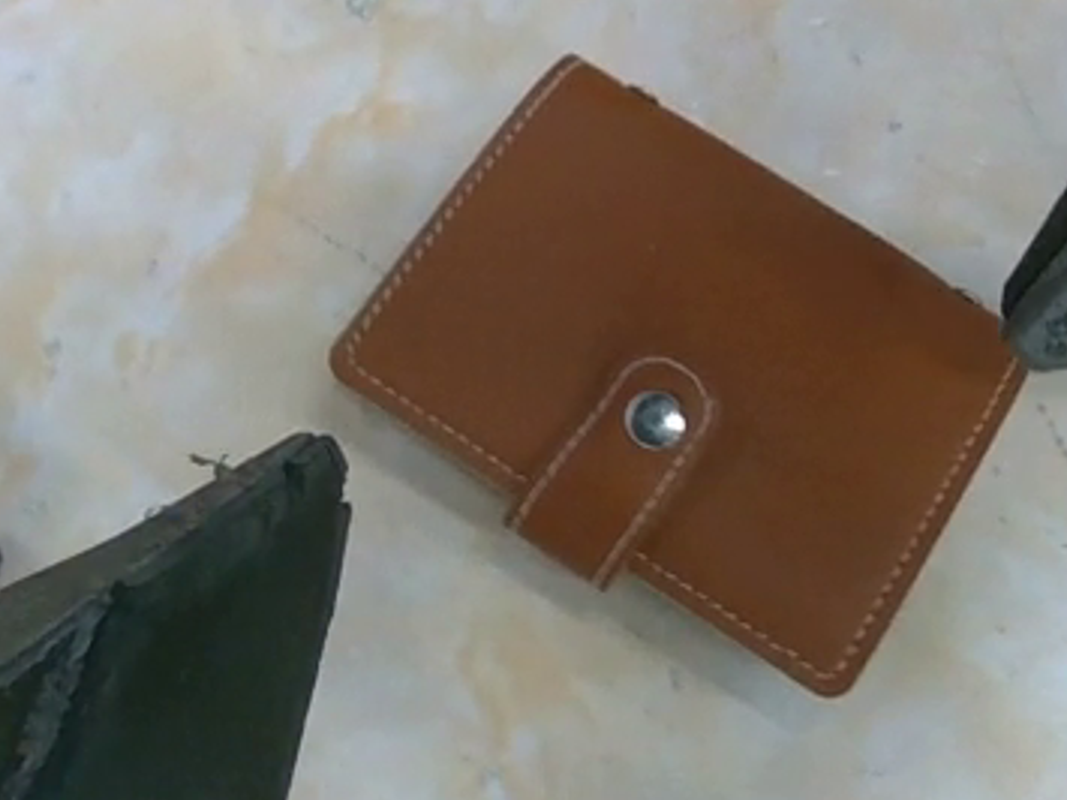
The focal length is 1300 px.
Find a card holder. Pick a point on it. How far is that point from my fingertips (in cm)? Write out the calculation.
Where the fingertips would meet: at (706, 473), depth: about 14.9 cm
Card holder: at (671, 350), depth: about 22.5 cm
Forward = object depth - fingertip depth = 22.5 - 14.9 = 7.6 cm
Right of the fingertips: about -0.6 cm
Down from the fingertips: about -1.1 cm
Total distance = sqrt(forward^2 + right^2 + down^2) = sqrt(7.6^2 + (-0.6)^2 + (-1.1)^2) = 7.7 cm
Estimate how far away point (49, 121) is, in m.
0.246
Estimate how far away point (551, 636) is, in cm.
22.5
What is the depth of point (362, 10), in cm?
26.2
